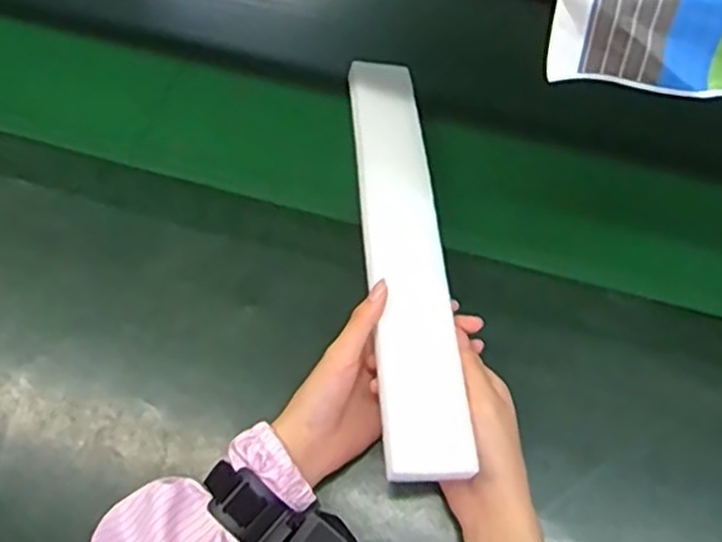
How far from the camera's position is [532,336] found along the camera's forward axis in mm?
554

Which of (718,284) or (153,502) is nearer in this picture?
(153,502)

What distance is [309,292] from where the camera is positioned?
0.567m

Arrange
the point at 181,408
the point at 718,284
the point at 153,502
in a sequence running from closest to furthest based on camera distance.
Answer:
the point at 153,502 → the point at 181,408 → the point at 718,284

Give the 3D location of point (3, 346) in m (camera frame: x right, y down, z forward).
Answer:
(-0.271, 0.057, 0.548)

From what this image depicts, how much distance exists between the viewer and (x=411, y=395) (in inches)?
18.22

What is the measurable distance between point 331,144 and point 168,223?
159 millimetres

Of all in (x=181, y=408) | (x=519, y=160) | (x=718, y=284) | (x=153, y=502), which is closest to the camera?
(x=153, y=502)

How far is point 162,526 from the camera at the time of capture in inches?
16.82

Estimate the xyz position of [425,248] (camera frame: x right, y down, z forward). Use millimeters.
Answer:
(48, -17, 537)

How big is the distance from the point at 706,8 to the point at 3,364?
0.509 metres

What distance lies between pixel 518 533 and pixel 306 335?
0.680 ft

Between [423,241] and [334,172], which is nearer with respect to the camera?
[423,241]

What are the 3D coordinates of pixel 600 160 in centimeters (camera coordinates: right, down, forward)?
(21.4, -9.9, 64.6)

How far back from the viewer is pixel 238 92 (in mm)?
690

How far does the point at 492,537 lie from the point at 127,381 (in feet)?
0.935

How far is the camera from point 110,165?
2.041 feet

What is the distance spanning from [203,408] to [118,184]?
0.214 m

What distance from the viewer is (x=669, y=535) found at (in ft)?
1.646

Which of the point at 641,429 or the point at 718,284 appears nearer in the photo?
the point at 641,429

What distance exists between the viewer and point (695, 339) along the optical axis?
0.567m

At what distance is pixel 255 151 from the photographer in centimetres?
64.8

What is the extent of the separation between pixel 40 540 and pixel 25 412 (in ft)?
0.306
